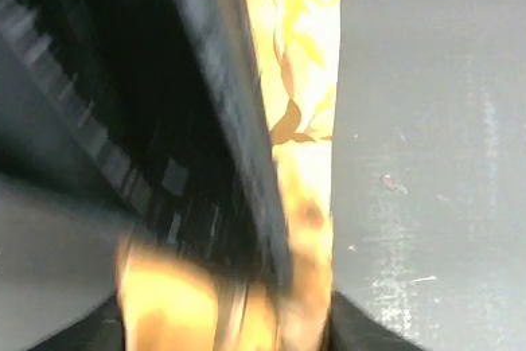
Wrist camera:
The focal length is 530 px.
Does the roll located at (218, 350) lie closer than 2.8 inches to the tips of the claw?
yes
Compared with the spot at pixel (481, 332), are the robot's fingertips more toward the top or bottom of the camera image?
top
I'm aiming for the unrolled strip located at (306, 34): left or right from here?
right
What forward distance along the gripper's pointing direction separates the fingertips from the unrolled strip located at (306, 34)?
1.8 inches
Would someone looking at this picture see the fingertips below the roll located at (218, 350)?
no
